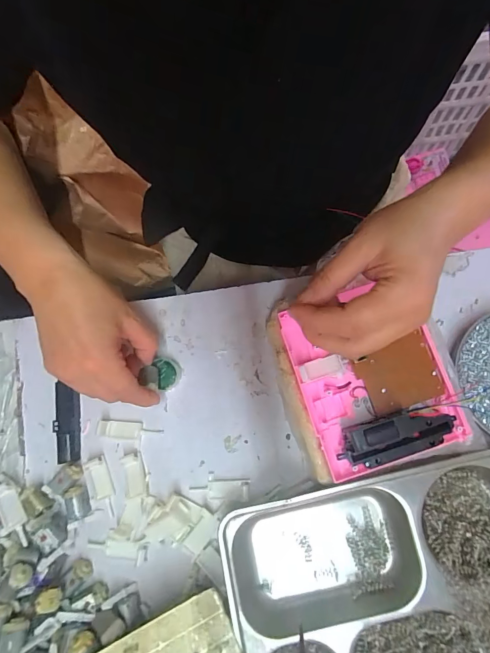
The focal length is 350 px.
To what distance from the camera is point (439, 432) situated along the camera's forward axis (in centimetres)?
29.0

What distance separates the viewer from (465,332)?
341 millimetres

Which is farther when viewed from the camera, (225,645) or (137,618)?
(137,618)

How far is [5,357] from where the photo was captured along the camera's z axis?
1.294 ft

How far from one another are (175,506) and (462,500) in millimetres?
265

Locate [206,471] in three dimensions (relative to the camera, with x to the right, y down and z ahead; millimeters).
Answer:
(-36, 146, 353)

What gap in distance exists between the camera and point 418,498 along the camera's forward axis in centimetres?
30.3

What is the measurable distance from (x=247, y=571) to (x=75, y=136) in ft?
2.943

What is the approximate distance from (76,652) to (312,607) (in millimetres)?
196

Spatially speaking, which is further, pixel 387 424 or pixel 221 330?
pixel 221 330

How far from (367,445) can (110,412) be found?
257 millimetres

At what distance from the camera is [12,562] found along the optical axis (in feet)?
1.083

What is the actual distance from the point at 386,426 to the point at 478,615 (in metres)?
0.170

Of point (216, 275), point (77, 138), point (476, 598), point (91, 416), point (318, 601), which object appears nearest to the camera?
point (476, 598)

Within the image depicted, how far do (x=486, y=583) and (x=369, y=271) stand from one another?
28.2 centimetres

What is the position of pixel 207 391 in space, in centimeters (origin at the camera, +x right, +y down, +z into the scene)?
(-3.7, 6.8, 37.1)

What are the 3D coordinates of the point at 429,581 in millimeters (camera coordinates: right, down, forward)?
(158, 217, 281)

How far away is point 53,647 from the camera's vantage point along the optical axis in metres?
0.302

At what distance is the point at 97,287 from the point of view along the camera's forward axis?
30.0cm

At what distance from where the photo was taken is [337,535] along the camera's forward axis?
328 mm

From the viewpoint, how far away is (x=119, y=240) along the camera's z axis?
97.4 centimetres

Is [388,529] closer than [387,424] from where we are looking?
No

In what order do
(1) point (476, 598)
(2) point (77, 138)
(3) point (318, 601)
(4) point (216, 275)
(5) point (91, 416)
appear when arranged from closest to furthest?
(1) point (476, 598)
(3) point (318, 601)
(5) point (91, 416)
(4) point (216, 275)
(2) point (77, 138)
